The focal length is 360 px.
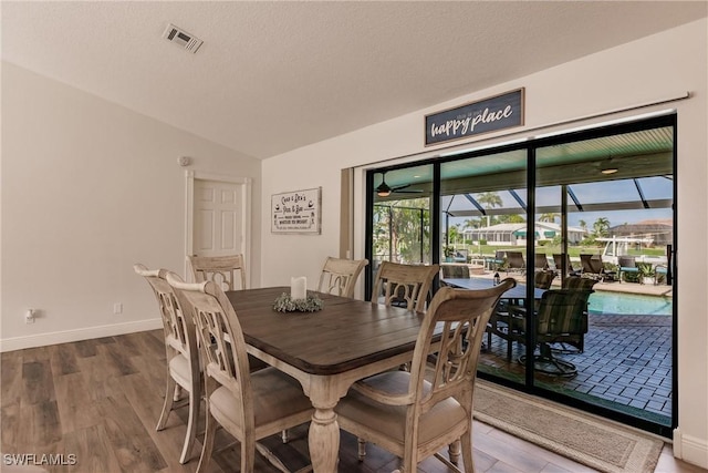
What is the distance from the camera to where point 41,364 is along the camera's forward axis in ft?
10.9

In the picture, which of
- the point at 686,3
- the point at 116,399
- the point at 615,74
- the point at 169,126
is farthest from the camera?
the point at 169,126

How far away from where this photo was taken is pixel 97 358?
3.51 m

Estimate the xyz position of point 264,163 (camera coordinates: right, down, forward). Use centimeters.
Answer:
(-138, -113, 554)

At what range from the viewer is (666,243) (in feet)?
7.32

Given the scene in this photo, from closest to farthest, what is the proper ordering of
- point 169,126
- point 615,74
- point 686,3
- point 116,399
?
point 686,3
point 615,74
point 116,399
point 169,126

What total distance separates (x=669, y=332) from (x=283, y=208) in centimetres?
420

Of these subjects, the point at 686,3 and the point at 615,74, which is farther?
the point at 615,74

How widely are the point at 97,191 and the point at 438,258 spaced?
396 centimetres

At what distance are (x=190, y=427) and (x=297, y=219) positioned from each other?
3116 mm

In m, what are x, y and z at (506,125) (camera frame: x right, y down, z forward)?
(1.12, -0.82, 2.64)

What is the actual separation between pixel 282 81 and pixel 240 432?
2.81 metres

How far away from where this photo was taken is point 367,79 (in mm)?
2930

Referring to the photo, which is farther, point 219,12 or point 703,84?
point 219,12

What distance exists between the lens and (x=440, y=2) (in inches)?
81.0

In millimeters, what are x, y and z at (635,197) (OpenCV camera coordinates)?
(1874, -258, 2383)

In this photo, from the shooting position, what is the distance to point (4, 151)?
3703 mm

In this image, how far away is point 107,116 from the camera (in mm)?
4258

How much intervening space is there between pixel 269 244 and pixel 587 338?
4154 millimetres

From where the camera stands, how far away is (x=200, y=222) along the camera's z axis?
5059mm

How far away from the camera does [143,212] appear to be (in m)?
4.51

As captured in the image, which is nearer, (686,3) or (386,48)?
(686,3)

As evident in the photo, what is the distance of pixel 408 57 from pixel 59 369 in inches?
157
